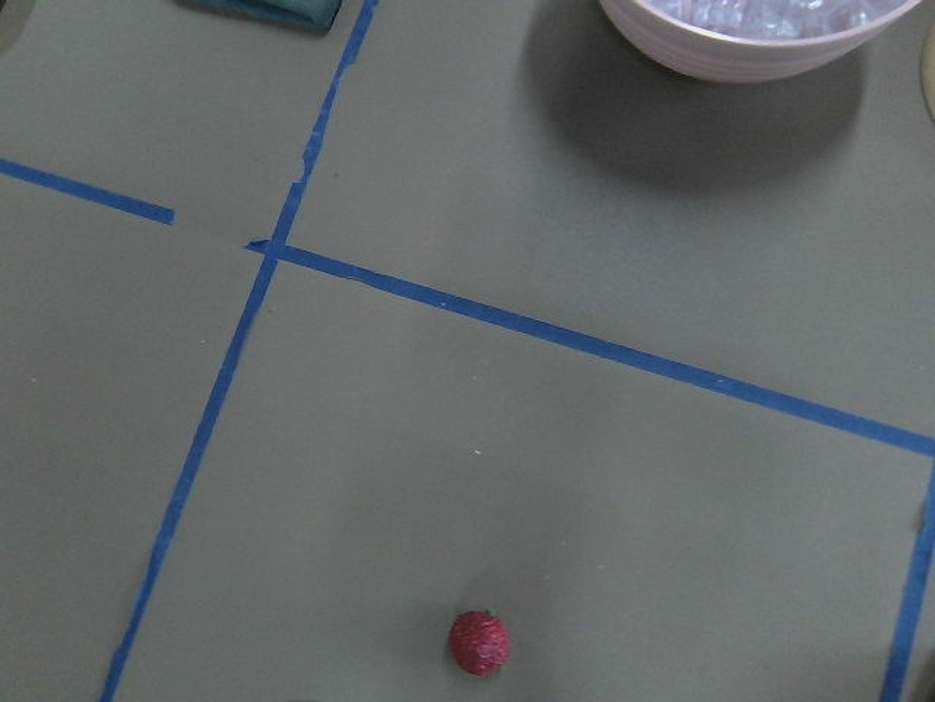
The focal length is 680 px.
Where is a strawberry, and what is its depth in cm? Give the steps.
Pixel: (481, 641)
Endpoints: (447, 644), (509, 644)
Apparent span = 509 - 447 = 62 px
Physical span ~ 3.2 cm
Depth = focal length * physical span / apparent span = 680 * 3.2 / 62 = 35.1 cm
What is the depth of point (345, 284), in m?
0.413
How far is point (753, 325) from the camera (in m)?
0.385
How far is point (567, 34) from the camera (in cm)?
42.7
